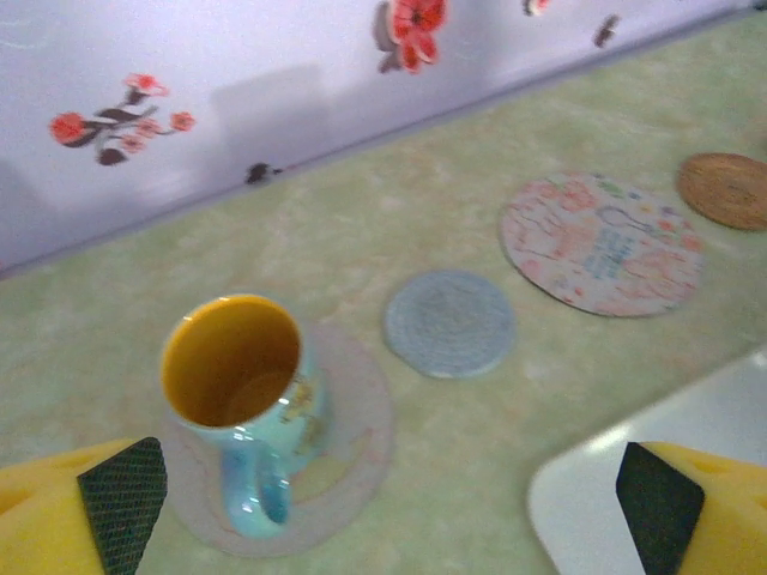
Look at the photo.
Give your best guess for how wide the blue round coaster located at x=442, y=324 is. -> Around 10.8 centimeters
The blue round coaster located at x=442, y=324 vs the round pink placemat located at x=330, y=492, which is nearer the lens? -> The round pink placemat
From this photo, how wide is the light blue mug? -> Around 7.4 centimeters
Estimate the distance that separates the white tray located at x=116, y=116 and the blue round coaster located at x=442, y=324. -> Around 34.3 centimeters
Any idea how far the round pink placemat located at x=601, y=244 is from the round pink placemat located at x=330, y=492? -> Around 32.3 centimeters
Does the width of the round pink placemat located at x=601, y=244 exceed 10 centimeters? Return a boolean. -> True
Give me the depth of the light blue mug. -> Around 34.3 centimeters
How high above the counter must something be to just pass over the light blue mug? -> Around 11.8 centimeters
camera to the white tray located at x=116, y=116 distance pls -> Around 41.8 centimeters
